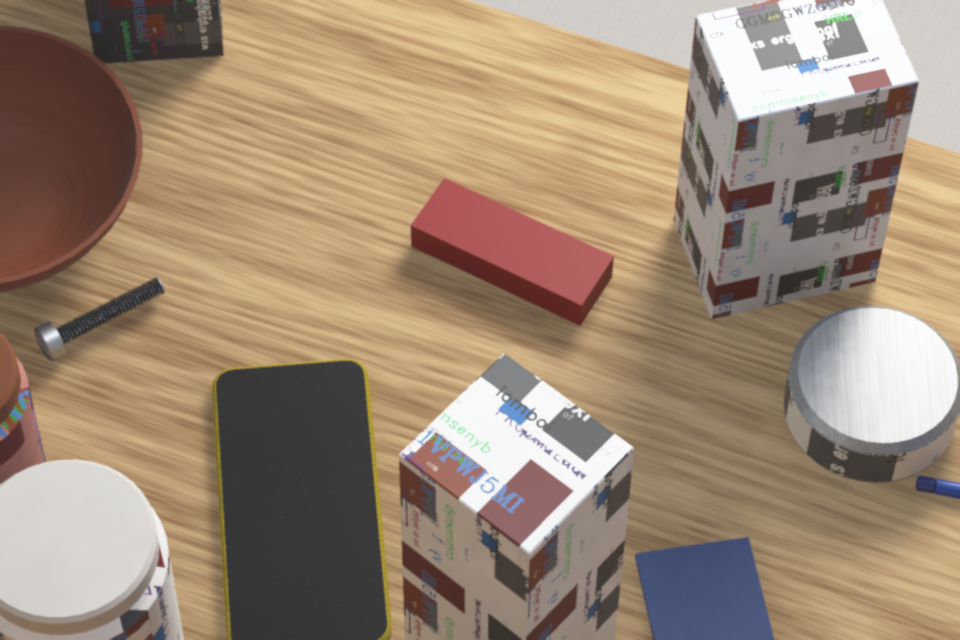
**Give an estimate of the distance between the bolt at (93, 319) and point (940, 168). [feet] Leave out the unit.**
1.5

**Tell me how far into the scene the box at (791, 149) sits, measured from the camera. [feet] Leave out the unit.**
4.4

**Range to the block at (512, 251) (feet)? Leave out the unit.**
4.8

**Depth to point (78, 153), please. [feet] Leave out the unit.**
4.9

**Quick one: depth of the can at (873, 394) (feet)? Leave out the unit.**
4.6

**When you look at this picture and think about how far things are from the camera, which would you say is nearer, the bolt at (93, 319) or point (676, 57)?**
bolt at (93, 319)

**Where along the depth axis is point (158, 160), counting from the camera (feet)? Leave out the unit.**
4.9

